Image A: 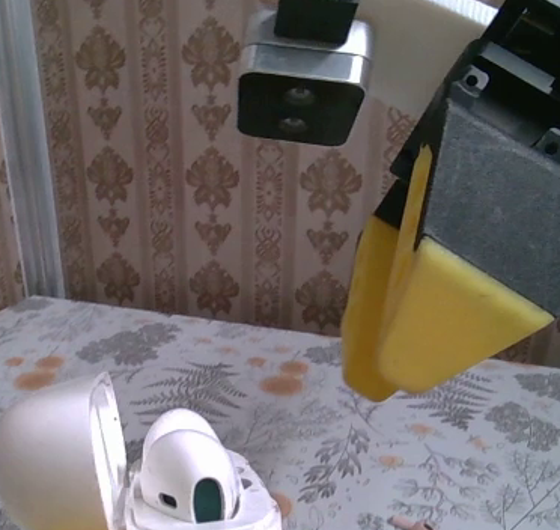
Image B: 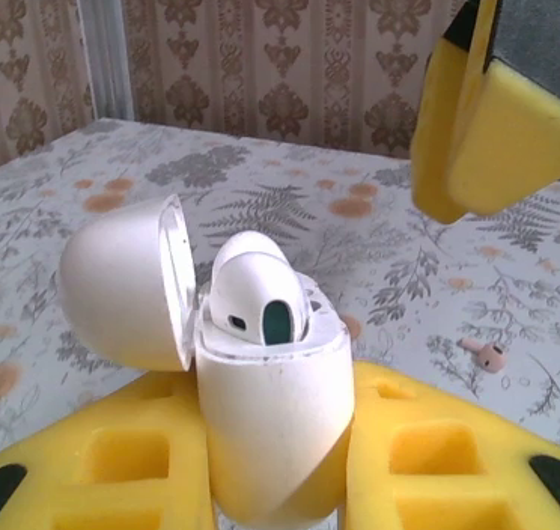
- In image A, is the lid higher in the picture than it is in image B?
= no
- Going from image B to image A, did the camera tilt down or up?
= up
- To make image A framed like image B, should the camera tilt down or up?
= down
